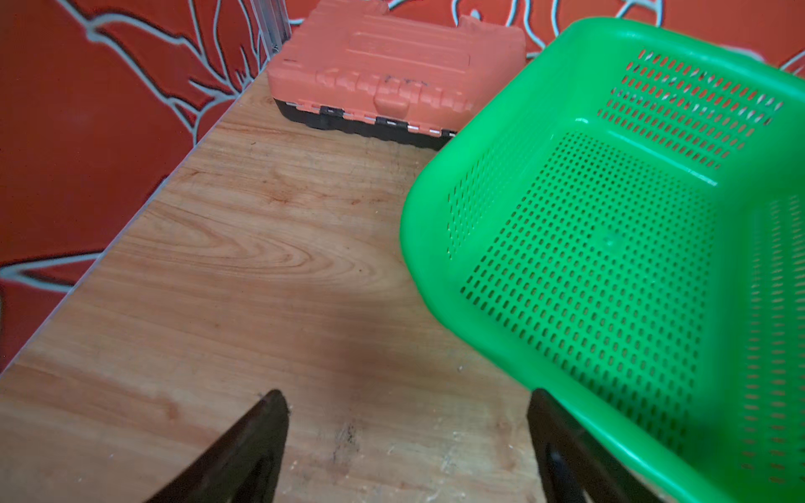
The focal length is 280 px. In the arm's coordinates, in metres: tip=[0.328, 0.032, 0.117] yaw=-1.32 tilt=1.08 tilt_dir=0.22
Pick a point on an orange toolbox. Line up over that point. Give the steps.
Orange toolbox: at (392, 69)
Going straight down, the gripper lands at: (396, 426)
Error right in the image: about -0.013 m
Error up in the image: about 0.285 m
Image right, in the arm's axes = (cos(yaw), sin(yaw)) = (cos(-1.32), sin(-1.32)) = (0.248, -0.969)
Image up, in the arm's axes = (-sin(yaw), cos(yaw)) = (0.969, 0.248)
Move = error right * image right + error up * image up = -0.013 * (0.248, -0.969) + 0.285 * (0.969, 0.248) = (0.273, 0.083) m
New position = tip + move = (0.328, 0.032) + (0.273, 0.083) = (0.601, 0.115) m
Distance to move = sqrt(0.273^2 + 0.083^2) = 0.285 m
Lined up already (within 0.02 m)? 0.285 >= 0.02, so no
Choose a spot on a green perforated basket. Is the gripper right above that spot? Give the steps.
Green perforated basket: at (610, 239)
Going straight down, the gripper lands at: (396, 426)
Error right in the image: about 0.189 m
Error up in the image: about 0.135 m
Image right, in the arm's axes = (cos(yaw), sin(yaw)) = (cos(-1.32), sin(-1.32)) = (0.248, -0.969)
Image up, in the arm's axes = (-sin(yaw), cos(yaw)) = (0.969, 0.248)
Move = error right * image right + error up * image up = 0.189 * (0.248, -0.969) + 0.135 * (0.969, 0.248) = (0.178, -0.150) m
New position = tip + move = (0.328, 0.032) + (0.178, -0.150) = (0.506, -0.118) m
Distance to move = sqrt(0.178^2 + (-0.150)^2) = 0.233 m
Lined up (within 0.02 m)? 0.233 >= 0.02, so no
